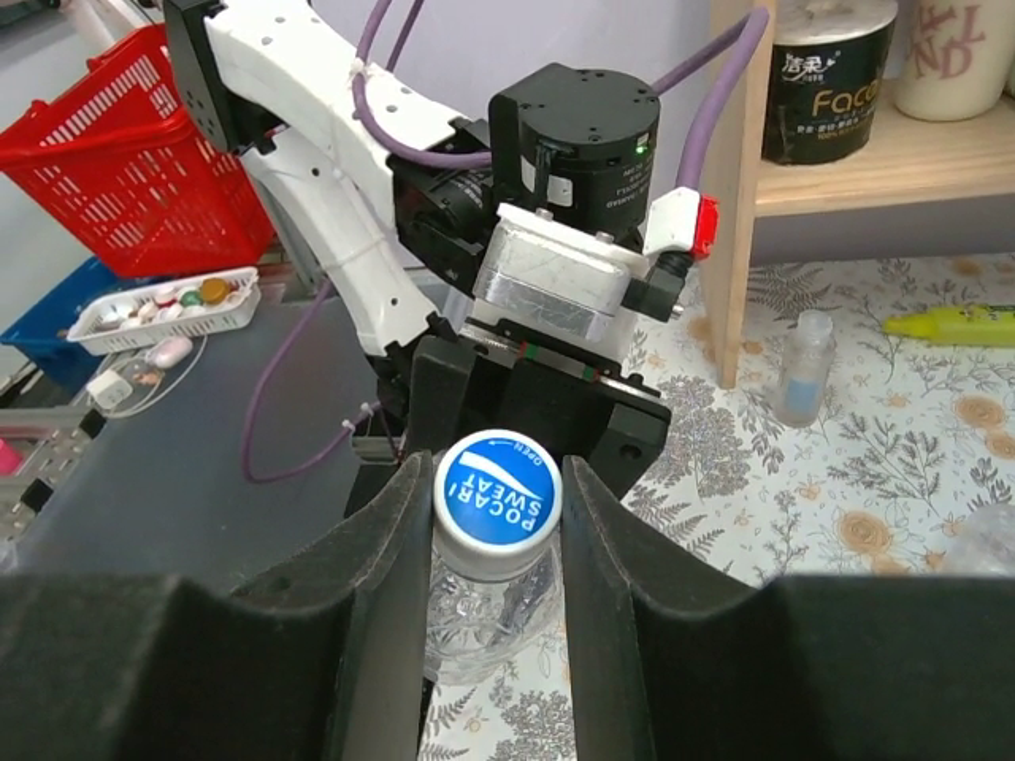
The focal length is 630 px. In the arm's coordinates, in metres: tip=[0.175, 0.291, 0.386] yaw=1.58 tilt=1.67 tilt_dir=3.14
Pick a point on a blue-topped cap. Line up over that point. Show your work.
Blue-topped cap: at (498, 479)
Where the gripper would land: (502, 467)
Offset right in the image ≈ 0.001 m
Offset up in the image ≈ -0.012 m
Image right, in the arm's axes = (cos(yaw), sin(yaw)) = (cos(1.58), sin(1.58)) = (-0.009, 1.000)
Image up, in the arm's axes = (-sin(yaw), cos(yaw)) = (-1.000, -0.009)
Move = offset right * image right + offset up * image up = 0.001 * (-0.009, 1.000) + (-0.012) * (-1.000, -0.009) = (0.012, 0.001) m
New position = tip + move = (0.175, 0.291) + (0.012, 0.001) = (0.187, 0.292) m
Distance to move = sqrt(0.012^2 + 0.001^2) = 0.012 m
Lined up before moving (within 0.02 m)? 0.012 < 0.02, so yes
